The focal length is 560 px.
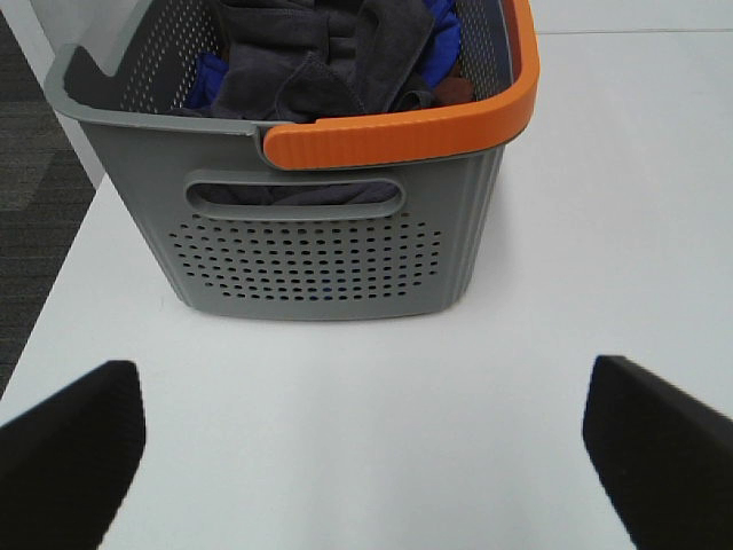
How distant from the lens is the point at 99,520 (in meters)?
0.102

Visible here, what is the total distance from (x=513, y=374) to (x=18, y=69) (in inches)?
83.59

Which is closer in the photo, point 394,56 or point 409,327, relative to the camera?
point 409,327

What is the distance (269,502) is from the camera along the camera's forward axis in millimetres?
340

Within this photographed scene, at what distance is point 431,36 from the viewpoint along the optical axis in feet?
1.716

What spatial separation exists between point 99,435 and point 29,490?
20mm

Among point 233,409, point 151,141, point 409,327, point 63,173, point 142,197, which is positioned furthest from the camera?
point 63,173

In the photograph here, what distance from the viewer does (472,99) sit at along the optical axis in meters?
0.466

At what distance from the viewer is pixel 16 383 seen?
0.398 metres

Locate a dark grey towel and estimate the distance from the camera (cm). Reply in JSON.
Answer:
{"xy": [307, 71], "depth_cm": 43.4}

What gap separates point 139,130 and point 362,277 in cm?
16.3

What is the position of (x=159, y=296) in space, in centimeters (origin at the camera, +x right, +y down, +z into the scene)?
(-16.0, 3.6, 44.4)

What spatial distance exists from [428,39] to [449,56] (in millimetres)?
25

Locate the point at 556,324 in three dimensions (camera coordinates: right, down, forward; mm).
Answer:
(141, 55, 416)

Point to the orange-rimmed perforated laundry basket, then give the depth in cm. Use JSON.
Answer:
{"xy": [322, 269], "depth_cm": 36.5}

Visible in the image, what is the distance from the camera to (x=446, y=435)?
363 mm

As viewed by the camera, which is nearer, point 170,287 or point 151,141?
point 151,141

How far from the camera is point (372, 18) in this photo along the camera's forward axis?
497mm

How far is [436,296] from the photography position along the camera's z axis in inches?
15.79
